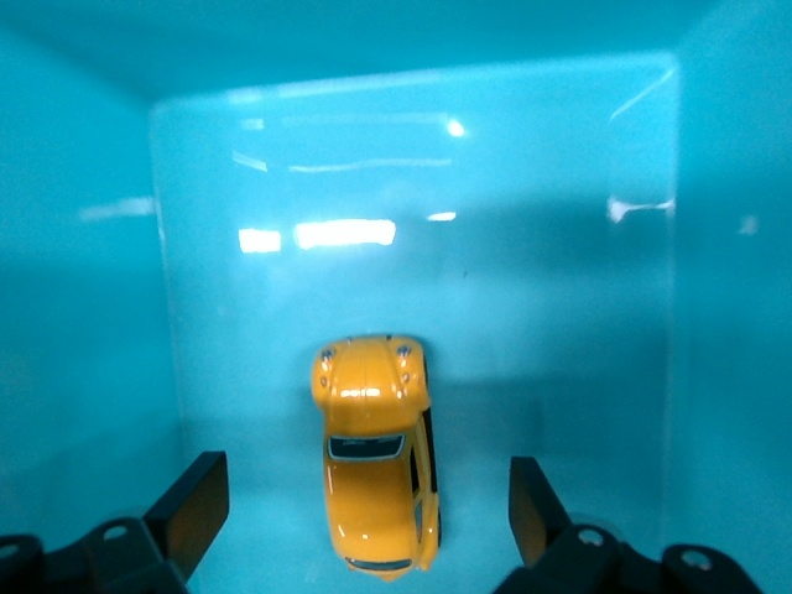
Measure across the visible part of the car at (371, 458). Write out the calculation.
True span ≈ 4.8 cm
Endpoints: (324, 465), (434, 451)
Span in the image = √((434 − 324)² + (465 − 451)²) = 111 px
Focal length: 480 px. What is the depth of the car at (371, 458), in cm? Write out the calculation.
Depth = focal length × true span / span in the image = 480 × 4.8 / 111 = 20.8 cm
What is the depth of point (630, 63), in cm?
18.4
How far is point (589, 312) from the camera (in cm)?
20.2
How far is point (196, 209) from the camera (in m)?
0.218
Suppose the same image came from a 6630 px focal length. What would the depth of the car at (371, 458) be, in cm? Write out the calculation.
Depth = focal length × true span / span in the image = 6630 × 4.8 / 111 = 286.7 cm
